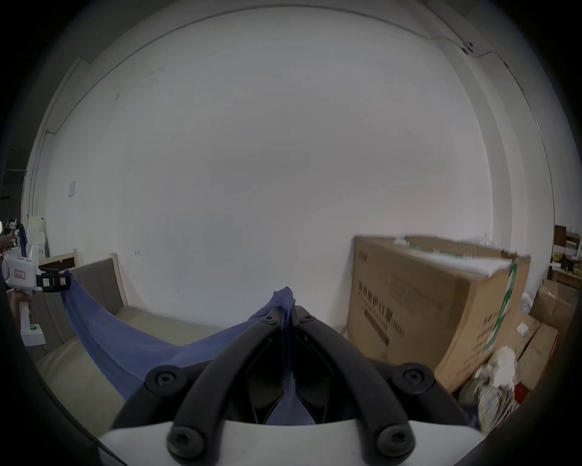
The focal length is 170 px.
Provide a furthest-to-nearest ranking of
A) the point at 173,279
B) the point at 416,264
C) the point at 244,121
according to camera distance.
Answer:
the point at 173,279 > the point at 244,121 > the point at 416,264

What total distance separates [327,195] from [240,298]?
63.9 cm

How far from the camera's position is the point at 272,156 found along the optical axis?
720 mm

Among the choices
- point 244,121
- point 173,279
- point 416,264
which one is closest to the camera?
point 416,264

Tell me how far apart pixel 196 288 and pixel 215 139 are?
2.442 feet

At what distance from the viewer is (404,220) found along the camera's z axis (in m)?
0.766

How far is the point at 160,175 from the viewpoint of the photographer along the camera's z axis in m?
0.703

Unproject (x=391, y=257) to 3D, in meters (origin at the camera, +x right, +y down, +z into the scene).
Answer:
(0.254, 0.060, 0.389)

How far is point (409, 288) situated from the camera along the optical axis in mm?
303

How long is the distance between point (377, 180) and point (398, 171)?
145 mm

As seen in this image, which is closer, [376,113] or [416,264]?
[416,264]

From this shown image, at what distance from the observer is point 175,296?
76.4 centimetres

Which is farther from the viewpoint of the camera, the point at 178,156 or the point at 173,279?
the point at 173,279

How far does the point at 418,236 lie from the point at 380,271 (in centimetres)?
55.6

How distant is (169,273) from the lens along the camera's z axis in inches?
29.63

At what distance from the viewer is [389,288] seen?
385 millimetres

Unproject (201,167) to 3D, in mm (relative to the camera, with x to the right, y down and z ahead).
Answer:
(-428, -313, 711)

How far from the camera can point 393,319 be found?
0.345 meters

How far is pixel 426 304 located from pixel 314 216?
1.878ft

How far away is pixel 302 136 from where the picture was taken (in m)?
0.714

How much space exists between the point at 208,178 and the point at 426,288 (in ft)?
2.863

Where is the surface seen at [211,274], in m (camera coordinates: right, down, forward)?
(-0.386, 0.198, 0.761)

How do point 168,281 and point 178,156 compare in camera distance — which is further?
point 168,281
